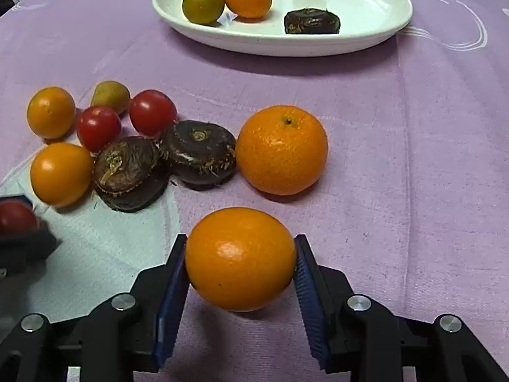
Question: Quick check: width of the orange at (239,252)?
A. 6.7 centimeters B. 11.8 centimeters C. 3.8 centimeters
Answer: C. 3.8 centimeters

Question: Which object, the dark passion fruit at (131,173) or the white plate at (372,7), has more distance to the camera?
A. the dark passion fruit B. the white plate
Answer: B. the white plate

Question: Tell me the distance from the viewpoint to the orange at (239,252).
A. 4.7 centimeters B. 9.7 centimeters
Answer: B. 9.7 centimeters

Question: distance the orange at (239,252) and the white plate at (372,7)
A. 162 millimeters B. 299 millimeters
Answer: B. 299 millimeters

